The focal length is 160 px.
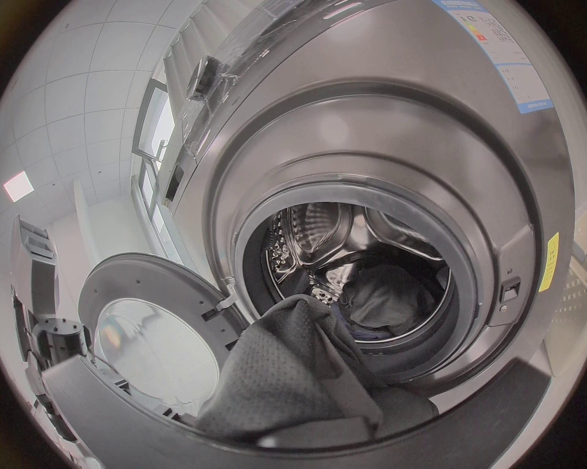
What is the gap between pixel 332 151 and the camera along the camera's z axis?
11.5 cm

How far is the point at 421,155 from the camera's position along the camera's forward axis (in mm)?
83

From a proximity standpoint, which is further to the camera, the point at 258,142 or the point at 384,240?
the point at 384,240

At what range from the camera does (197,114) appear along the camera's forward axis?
0.153m

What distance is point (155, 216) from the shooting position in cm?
240.5

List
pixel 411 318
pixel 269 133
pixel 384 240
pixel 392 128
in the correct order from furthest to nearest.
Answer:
1. pixel 384 240
2. pixel 411 318
3. pixel 269 133
4. pixel 392 128

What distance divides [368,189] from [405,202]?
0.028 m

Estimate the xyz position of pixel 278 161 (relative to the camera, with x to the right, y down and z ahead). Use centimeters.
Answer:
(-1.5, -6.9, 14.2)

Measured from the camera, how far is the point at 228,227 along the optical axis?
8.72 inches

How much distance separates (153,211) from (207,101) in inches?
135.61

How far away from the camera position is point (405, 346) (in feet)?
0.633

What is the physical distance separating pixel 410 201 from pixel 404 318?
0.753 ft

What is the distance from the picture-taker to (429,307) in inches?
8.68

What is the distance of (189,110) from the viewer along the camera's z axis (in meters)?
0.166

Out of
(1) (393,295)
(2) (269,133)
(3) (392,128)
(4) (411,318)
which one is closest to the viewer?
(3) (392,128)

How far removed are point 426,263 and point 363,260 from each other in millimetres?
177

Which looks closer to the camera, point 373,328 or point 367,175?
point 367,175

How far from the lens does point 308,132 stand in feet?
0.380

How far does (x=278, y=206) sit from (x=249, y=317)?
0.249 meters

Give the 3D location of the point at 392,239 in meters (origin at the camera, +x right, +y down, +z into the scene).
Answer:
(0.251, 0.014, 0.367)

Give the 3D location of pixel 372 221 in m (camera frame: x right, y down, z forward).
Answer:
(0.197, -0.031, 0.373)

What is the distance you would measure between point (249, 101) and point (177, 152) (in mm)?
172

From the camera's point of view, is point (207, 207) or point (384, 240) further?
point (384, 240)
